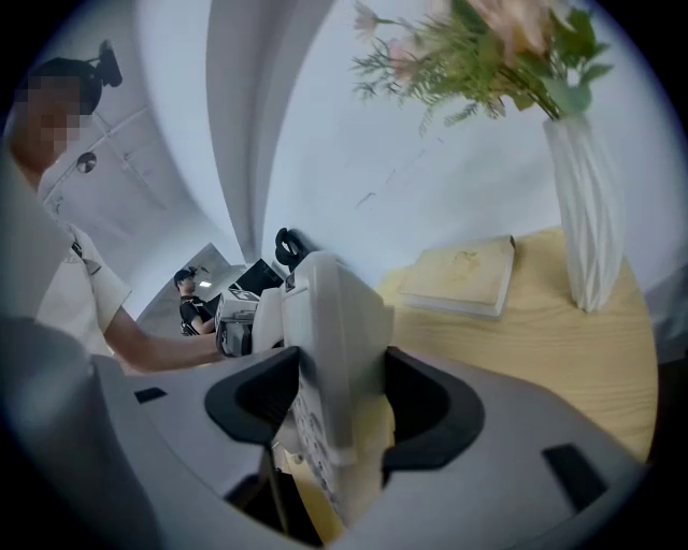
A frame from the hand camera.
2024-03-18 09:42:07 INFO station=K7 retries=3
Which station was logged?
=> Station K7
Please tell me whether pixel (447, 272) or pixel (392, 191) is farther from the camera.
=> Pixel (392, 191) is more distant.
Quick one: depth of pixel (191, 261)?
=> That's 205.4cm.
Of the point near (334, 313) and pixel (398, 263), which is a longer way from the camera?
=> My answer is pixel (398, 263).
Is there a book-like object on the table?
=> Yes, there is one.
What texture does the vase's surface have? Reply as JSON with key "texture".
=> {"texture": "ridged"}
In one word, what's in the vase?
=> Flowers
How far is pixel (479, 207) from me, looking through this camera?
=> Around 26.0cm.
